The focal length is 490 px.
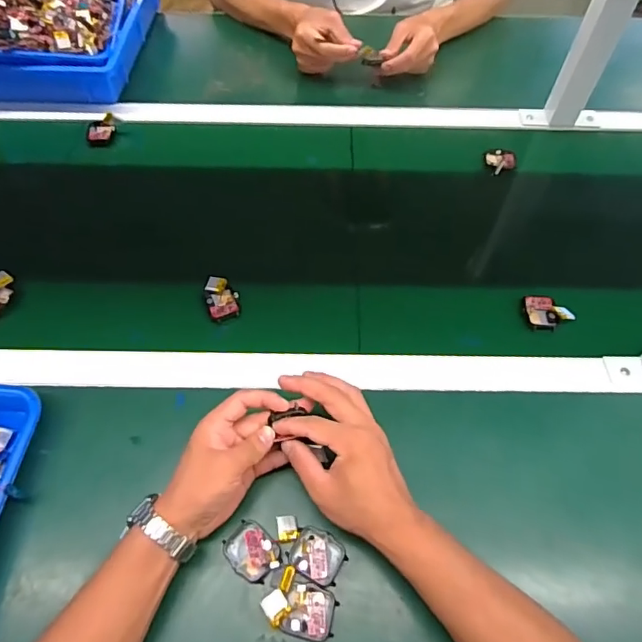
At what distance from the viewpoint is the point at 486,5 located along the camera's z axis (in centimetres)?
86.1

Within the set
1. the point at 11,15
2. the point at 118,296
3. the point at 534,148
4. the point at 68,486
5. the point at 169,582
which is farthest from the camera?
the point at 534,148

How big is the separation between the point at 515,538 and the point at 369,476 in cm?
17.1

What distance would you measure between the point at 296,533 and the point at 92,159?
0.590 metres

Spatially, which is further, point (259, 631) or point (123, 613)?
point (259, 631)

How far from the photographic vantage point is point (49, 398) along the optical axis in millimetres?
481

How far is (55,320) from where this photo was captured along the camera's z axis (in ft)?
1.901

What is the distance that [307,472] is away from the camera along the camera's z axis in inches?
16.00

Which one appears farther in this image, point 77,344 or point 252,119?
point 252,119

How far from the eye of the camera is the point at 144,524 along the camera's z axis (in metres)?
0.389

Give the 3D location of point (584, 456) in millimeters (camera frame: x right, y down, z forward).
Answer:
(259, 134, 485)

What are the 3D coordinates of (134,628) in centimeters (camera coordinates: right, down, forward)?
(-13.9, 22.9, 36.7)

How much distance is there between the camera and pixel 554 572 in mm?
429

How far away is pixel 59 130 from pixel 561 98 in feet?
2.373

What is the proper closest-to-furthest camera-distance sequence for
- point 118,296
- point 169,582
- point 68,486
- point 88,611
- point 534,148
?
point 88,611 → point 169,582 → point 68,486 → point 118,296 → point 534,148

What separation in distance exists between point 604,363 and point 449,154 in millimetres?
454

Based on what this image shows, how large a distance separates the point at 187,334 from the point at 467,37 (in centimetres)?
73.9

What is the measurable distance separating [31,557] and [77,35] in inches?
26.60

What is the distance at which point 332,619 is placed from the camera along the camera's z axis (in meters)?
0.405

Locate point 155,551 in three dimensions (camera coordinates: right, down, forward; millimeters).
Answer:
(-128, 179, 382)

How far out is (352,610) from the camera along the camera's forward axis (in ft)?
1.338

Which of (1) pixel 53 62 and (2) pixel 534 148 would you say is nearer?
(1) pixel 53 62

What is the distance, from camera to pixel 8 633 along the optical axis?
398 mm
